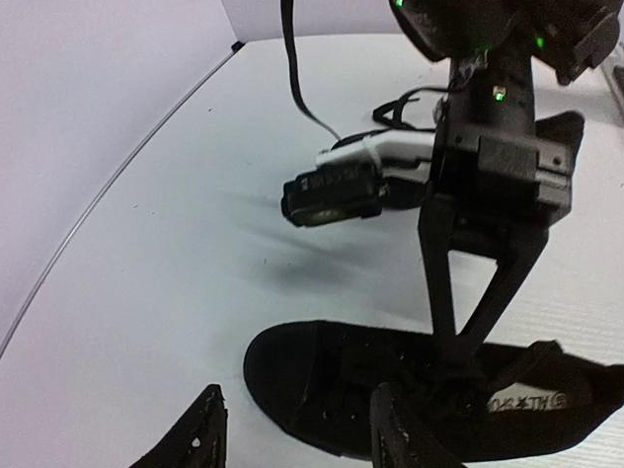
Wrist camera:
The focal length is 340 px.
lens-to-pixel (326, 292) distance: 274 mm
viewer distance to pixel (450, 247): 156 mm
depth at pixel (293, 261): 300 mm
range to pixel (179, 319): 292 mm
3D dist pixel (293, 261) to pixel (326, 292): 45 mm
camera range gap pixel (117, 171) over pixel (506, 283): 381 mm
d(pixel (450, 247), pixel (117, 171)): 565 mm
